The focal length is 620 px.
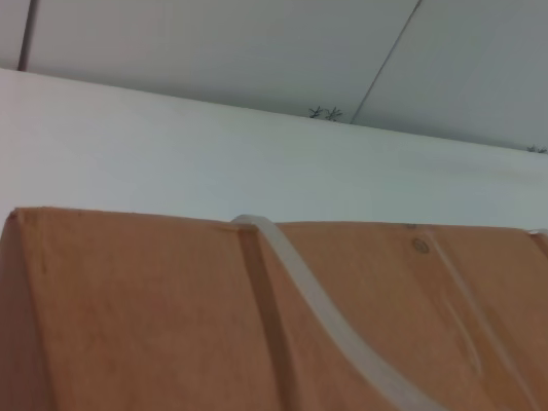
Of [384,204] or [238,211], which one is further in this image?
[384,204]

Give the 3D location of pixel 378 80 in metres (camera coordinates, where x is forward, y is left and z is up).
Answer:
(0.801, -0.133, 0.159)

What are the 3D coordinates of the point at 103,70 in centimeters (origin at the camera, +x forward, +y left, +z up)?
(66.1, 17.8, 14.1)

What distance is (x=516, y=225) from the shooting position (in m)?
0.78

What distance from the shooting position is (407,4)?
0.73 meters

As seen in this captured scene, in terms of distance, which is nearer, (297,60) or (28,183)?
(28,183)

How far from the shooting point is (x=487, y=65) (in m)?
0.84

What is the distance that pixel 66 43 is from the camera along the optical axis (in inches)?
24.68

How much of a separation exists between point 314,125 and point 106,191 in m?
0.33

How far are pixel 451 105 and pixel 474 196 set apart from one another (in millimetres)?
149

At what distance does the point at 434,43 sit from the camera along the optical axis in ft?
2.58

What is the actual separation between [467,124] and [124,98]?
1.660ft

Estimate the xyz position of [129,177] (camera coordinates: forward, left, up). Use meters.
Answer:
(0.555, 0.128, 0.025)

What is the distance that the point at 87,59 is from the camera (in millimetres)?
647

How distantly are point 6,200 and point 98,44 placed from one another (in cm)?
23.1

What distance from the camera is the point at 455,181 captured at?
0.81 meters

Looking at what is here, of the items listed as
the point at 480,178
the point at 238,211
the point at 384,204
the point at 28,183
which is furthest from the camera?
the point at 480,178

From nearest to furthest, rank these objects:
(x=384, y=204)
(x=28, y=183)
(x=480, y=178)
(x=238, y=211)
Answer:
(x=28, y=183) < (x=238, y=211) < (x=384, y=204) < (x=480, y=178)

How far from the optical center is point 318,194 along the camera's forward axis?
65.7 cm

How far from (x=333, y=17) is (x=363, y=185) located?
7.54 inches

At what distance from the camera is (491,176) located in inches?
34.33

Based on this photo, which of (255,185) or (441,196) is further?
(441,196)

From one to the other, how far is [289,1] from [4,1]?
11.09 inches
